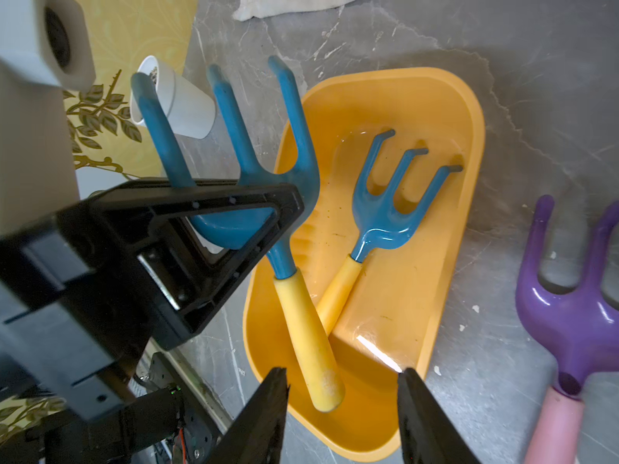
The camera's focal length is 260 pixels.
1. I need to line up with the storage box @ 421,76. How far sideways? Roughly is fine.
right by 0.05 meters
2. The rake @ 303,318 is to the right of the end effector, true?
no
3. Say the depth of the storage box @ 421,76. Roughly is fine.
0.17 meters
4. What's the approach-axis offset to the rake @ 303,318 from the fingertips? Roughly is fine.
0.05 meters
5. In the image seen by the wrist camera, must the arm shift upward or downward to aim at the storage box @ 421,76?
up
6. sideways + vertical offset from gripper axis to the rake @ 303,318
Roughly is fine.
left by 0.02 meters, then down by 0.02 meters
